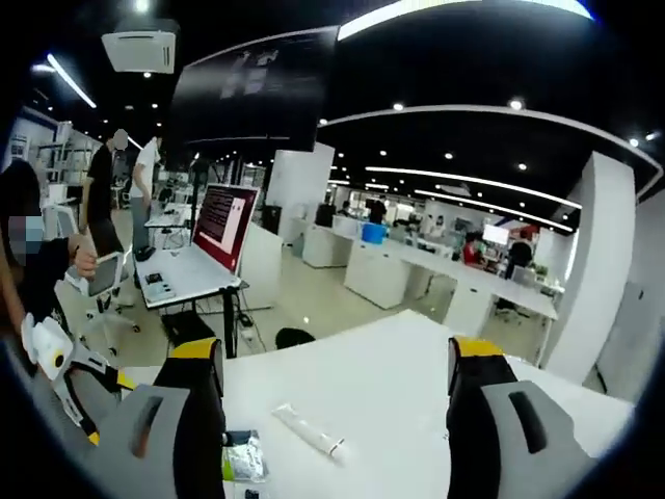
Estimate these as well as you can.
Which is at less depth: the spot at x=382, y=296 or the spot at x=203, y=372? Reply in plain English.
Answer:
That would be the spot at x=203, y=372.
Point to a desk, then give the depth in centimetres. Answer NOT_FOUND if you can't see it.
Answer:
x=185, y=277, 48 cm
